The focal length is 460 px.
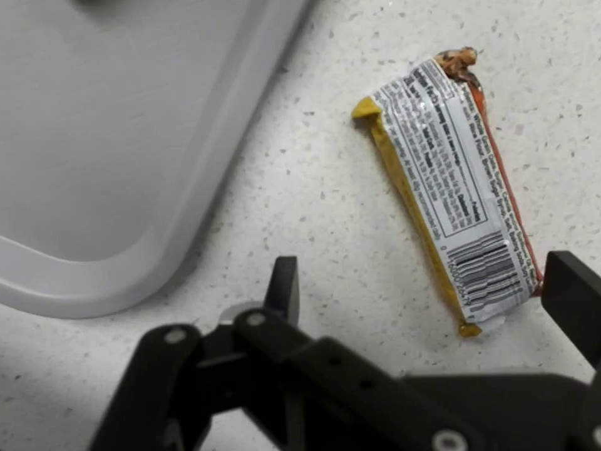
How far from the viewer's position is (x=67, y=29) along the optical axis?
0.177m

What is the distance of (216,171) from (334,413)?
0.118 m

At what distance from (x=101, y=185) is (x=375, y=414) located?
163 millimetres

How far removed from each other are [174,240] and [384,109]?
0.324ft

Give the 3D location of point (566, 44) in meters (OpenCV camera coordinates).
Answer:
(0.106, -0.072, 0.175)

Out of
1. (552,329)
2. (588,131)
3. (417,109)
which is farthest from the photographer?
(552,329)

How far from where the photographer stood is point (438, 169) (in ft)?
0.556

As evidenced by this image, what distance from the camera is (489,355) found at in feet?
0.741

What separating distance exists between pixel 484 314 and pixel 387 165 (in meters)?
0.076

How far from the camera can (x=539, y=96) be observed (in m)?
0.182

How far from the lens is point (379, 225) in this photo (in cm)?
20.4

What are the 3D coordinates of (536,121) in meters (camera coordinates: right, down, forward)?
(0.100, -0.044, 0.186)

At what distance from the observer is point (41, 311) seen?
204 mm

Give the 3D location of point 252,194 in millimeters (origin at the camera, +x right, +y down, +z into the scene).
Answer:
(-21, -14, 201)

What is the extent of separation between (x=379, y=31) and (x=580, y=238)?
13.1cm

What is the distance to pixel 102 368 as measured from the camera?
234 millimetres

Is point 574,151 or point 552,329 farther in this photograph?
point 552,329

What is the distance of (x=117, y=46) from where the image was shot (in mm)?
179

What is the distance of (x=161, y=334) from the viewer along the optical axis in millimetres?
110

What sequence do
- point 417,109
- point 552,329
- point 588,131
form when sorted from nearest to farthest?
point 417,109 → point 588,131 → point 552,329

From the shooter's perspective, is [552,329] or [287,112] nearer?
[287,112]

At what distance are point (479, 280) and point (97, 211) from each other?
0.538ft
